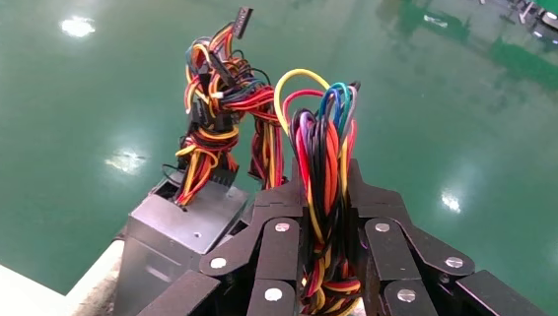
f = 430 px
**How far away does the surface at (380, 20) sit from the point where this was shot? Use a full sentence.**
The z-distance from the camera to the surface at (380, 20) is 3.62m.

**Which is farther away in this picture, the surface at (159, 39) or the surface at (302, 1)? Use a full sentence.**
Of the surface at (159, 39) and the surface at (302, 1), the camera is farther from the surface at (302, 1).

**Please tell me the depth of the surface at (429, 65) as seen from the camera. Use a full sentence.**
Looking through the camera, the surface at (429, 65) is about 3.25m away.

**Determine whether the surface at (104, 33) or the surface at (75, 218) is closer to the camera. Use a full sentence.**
Out of the surface at (104, 33) and the surface at (75, 218), closest to the camera is the surface at (75, 218).

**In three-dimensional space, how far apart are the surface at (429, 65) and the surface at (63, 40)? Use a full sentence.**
The direct distance between the surface at (429, 65) and the surface at (63, 40) works out to 2.47m.

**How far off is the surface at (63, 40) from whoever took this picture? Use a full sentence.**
The estimated depth of the surface at (63, 40) from the camera is 2.08m.

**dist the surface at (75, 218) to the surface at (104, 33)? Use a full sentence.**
The distance of the surface at (75, 218) from the surface at (104, 33) is about 1.17m.

